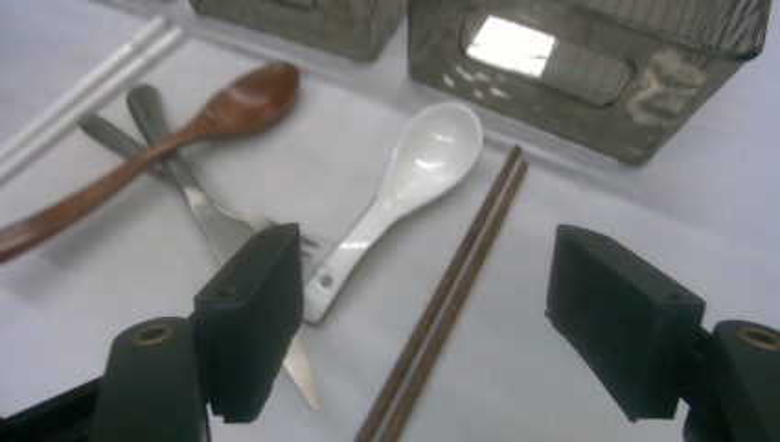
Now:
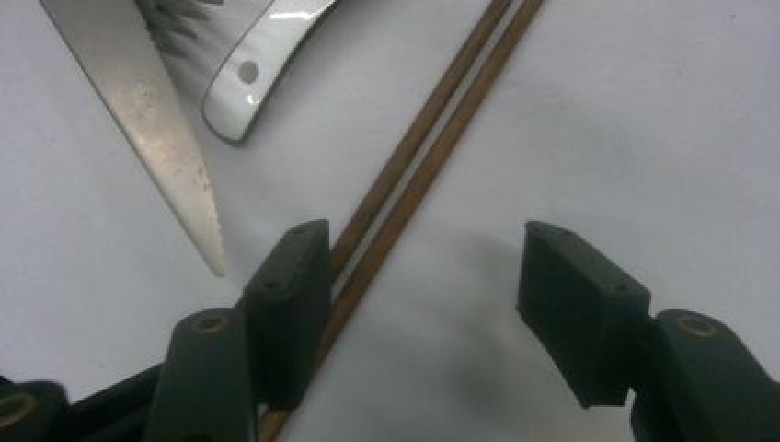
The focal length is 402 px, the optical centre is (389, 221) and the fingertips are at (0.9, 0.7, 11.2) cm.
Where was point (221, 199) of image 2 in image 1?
[310, 360]
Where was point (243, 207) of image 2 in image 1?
[319, 367]
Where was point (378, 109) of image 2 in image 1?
[404, 298]
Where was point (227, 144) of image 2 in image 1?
[309, 326]
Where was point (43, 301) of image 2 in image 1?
out of view
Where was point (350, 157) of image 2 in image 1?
[389, 330]
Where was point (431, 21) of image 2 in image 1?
[433, 244]
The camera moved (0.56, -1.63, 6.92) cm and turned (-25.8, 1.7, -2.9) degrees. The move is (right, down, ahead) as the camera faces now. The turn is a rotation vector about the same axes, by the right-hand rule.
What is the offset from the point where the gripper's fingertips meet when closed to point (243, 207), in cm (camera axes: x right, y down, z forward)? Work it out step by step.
Match in image 1: (319, 367)
Lens distortion: small
Corrected for the turn = (319, 367) rotated by (25.8, -1.7, 2.9) degrees = (308, 176)
Disparity in x = 308 - 243 = 65 px
Pixels from centre = 308 - 389 = -81 px
Depth = (focal length * move right - pixels from centre * move ahead) / disparity = (402 * 0.56 - (-81) * 6.92) / 65 = (225.12 - (-560.52)) / 65 = 785.64 / 65 = 12.1 cm
Right of the camera = (x - centre x) * depth / focal length = (243 - 389) * 12.1 / 402 = -4.4 cm
Down from the camera = (y - centre y) * depth / focal length = (207 - 221) * 12.1 / 402 = -0.4 cm
From the fingertips = (right, down, depth) - fingertips = (-4.4, -0.4, 12.1) - (0.9, 0.7, 11.2) = (-5.3, -1.1, 0.9) cm
Between the fingers? no
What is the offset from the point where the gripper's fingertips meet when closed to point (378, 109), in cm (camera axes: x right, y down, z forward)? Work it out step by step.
Match in image 1: (404, 298)
Lens distortion: small
Corrected for the turn = (404, 298) rotated by (25.8, -1.7, 2.9) degrees = (393, 114)
Disparity in x = 393 - 378 = 15 px
Pixels from centre = 393 - 389 = 4 px
Depth = (focal length * move right - pixels from centre * move ahead) / disparity = (402 * 0.56 - 4 * 6.92) / 15 = (225.12 - 27.68) / 15 = 197.44 / 15 = 13.2 cm
Right of the camera = (x - centre x) * depth / focal length = (378 - 389) * 13.2 / 402 = -0.4 cm
Down from the camera = (y - centre y) * depth / focal length = (109 - 221) * 13.2 / 402 = -3.7 cm
From the fingertips = (right, down, depth) - fingertips = (-0.4, -3.7, 13.2) - (0.9, 0.7, 11.2) = (-1.3, -4.4, 2.0) cm
Between the fingers? no
